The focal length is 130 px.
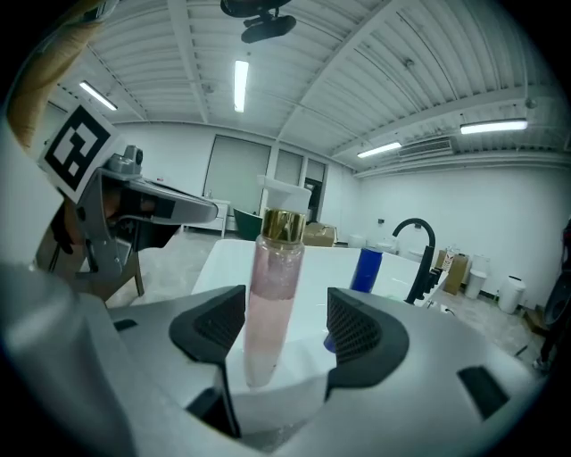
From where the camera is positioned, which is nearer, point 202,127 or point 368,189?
point 202,127

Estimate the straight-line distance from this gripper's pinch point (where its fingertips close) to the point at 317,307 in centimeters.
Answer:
37.4

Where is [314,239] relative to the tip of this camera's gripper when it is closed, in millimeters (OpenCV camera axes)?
(542, 224, 2288)

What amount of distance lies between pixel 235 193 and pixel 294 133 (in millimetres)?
2129

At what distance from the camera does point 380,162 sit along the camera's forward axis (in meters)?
3.20

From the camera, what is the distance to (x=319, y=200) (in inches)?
158.25

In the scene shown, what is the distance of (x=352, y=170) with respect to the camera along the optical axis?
4028 millimetres

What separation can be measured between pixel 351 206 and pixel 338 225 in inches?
30.61

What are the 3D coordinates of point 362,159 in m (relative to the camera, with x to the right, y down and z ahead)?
(2.245, -1.879, 3.359)

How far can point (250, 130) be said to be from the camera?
286.6cm

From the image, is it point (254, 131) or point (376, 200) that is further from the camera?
point (376, 200)

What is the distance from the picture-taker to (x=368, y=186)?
385.0 centimetres

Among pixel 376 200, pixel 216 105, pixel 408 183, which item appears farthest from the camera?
pixel 376 200

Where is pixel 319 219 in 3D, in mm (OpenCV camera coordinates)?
(1039, -156, 3929)

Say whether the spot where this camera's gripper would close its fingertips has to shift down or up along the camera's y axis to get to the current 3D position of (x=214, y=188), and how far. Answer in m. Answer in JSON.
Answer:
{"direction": "up", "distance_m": 0.939}

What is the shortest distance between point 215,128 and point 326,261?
3.91 metres

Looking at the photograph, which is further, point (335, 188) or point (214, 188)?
point (335, 188)

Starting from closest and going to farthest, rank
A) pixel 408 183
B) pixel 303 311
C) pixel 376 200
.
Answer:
pixel 303 311, pixel 408 183, pixel 376 200

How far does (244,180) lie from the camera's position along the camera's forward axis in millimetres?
3286

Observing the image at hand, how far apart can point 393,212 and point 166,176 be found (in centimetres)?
583.3

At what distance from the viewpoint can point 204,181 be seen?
296.4 centimetres

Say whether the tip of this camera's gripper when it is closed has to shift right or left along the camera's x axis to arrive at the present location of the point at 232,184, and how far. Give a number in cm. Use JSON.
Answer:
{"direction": "left", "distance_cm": 131.9}

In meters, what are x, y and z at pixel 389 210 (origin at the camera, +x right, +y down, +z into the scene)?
(2.852, -0.386, 3.133)

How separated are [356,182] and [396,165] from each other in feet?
5.03

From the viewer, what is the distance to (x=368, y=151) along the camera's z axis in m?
2.54

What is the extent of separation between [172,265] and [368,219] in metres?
4.65

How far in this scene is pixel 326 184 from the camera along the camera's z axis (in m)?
3.84
